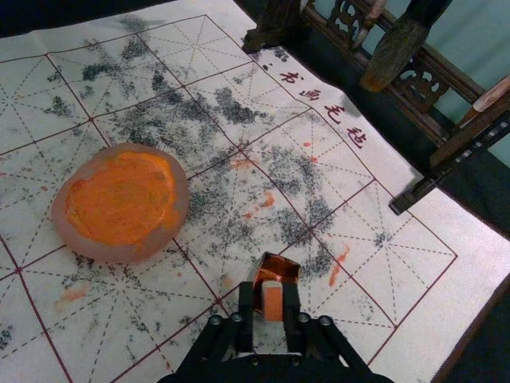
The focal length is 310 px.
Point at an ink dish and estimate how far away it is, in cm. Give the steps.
Pixel: (104, 252)
Edges: (77, 252), (172, 157)
Span in the image = sqrt((172 - 77)^2 + (252 - 157)^2) = 134 px
Physical span ≈ 10.2 cm
Distance from the camera = focal length * physical span / span in the image = 310 * 10.2 / 134 = 23.6 cm
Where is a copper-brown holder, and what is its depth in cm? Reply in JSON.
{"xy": [279, 263], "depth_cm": 20.6}
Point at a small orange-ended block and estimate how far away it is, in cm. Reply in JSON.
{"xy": [272, 303], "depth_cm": 14.8}
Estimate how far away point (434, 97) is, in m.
0.274
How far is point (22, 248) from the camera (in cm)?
22.2
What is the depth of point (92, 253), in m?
0.217
